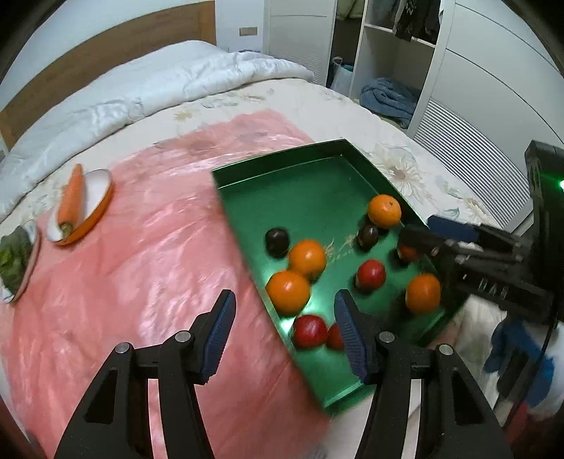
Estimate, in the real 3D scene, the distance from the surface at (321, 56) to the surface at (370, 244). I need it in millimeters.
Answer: about 1476 mm
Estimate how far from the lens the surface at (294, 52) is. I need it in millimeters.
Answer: about 1181 mm
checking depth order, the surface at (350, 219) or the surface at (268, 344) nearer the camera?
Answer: the surface at (268, 344)
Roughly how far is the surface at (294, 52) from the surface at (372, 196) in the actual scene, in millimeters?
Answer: about 1608 mm
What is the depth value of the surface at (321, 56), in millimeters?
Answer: about 1050 mm
